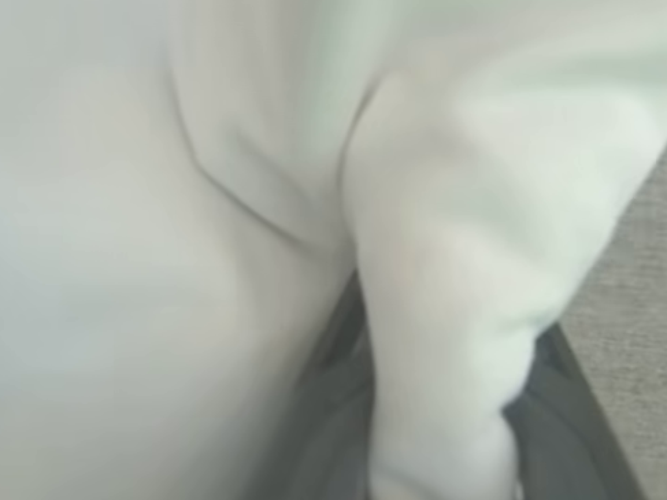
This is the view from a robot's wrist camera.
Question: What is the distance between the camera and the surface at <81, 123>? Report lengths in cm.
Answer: 12.1 cm.

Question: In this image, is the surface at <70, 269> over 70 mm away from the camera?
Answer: Yes.

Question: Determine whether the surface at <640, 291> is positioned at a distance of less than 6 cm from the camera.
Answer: No.

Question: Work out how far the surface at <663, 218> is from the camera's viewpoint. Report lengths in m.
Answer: 0.138 m.

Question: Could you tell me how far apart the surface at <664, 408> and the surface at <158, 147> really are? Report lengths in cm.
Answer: 11.8 cm.

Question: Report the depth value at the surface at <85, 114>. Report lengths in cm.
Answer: 12.1 cm.

